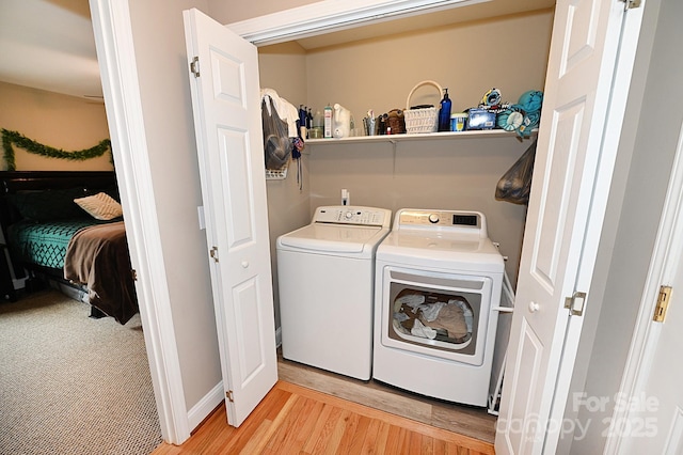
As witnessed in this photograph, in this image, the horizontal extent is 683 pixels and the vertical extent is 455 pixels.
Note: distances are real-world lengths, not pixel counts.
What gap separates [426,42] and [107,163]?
500cm

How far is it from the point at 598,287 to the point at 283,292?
64.5 inches

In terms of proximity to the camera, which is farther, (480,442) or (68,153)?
(68,153)

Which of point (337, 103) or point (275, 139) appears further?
point (337, 103)

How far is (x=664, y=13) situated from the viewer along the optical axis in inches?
30.2

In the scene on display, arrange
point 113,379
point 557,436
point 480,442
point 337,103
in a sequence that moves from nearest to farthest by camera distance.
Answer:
point 557,436 → point 480,442 → point 113,379 → point 337,103

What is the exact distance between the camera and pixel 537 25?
1.78 m

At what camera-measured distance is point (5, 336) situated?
2348mm

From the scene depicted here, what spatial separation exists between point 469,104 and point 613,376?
5.90 feet

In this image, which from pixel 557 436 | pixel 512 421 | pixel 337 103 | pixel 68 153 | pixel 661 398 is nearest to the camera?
pixel 661 398

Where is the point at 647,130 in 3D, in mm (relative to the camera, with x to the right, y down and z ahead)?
(912, -288, 807)

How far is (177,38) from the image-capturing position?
1.25 m

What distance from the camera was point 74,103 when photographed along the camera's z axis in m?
3.93

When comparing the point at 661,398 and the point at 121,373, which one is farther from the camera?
the point at 121,373

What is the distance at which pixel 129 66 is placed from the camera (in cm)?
106

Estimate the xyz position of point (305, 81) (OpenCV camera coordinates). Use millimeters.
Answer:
(-323, -1317, 2445)

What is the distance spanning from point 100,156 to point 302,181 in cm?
397

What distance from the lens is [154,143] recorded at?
117cm

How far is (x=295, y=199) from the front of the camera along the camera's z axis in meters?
2.35

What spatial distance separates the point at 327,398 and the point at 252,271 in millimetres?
952

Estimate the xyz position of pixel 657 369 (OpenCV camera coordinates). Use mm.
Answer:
(865, 386, 739)

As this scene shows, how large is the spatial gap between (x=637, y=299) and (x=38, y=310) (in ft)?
14.9

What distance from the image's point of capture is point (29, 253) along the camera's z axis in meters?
2.98
